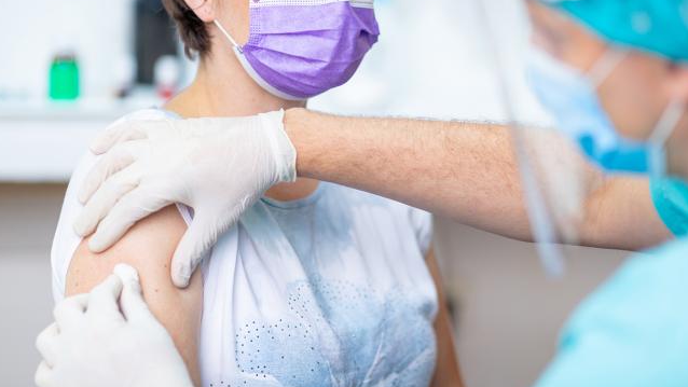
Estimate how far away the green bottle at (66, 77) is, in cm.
275.9
